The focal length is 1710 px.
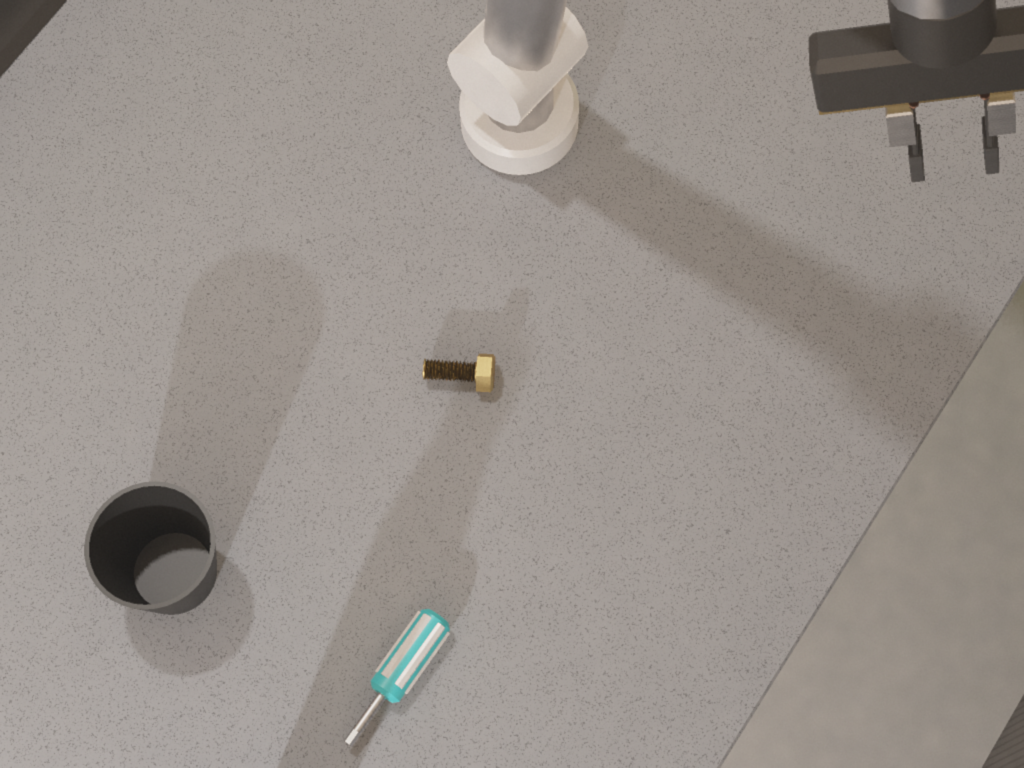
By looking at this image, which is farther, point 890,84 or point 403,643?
point 403,643

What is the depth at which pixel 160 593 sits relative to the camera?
116.6 cm

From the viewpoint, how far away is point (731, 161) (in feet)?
4.18

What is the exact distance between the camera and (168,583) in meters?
1.17

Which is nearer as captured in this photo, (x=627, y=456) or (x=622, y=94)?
(x=627, y=456)

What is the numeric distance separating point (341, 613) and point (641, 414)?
252 mm

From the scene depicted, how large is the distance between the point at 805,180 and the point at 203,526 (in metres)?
0.51

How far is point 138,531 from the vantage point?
1.16m

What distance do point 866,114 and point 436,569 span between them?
1.549 ft

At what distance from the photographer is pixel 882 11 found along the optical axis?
4.310 feet

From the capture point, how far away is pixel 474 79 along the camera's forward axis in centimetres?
117.9

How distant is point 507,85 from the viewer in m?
1.15

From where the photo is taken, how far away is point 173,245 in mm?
1258

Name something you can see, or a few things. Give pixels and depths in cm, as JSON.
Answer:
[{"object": "cup", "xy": [153, 549], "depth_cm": 117.6}]

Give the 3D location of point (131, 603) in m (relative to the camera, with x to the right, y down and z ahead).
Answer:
(-0.243, 0.140, 1.089)

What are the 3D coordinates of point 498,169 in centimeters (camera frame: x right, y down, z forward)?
(-1.0, -15.9, 126.6)

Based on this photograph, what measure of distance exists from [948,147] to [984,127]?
40.2 centimetres

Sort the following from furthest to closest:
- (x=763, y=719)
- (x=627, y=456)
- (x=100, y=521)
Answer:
1. (x=763, y=719)
2. (x=627, y=456)
3. (x=100, y=521)
